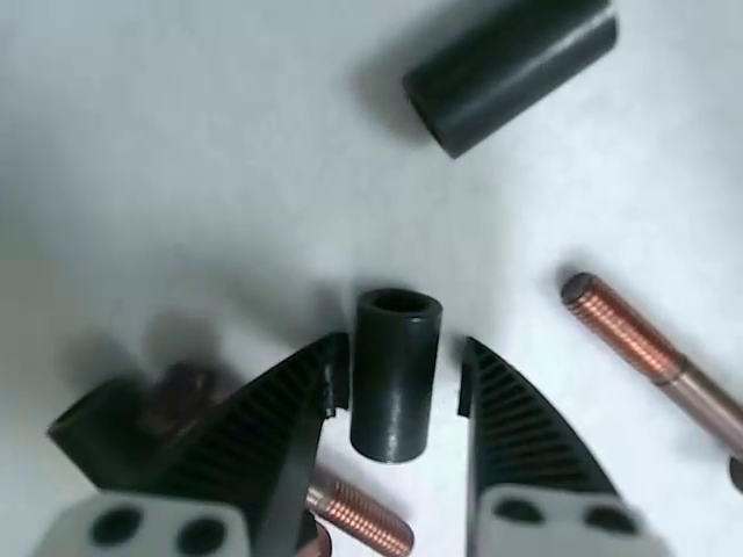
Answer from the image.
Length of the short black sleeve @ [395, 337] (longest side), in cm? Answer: approximately 3.6 centimeters
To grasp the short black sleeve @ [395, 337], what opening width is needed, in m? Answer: approximately 0.017 meters
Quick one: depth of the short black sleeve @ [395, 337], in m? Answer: approximately 0.099 meters
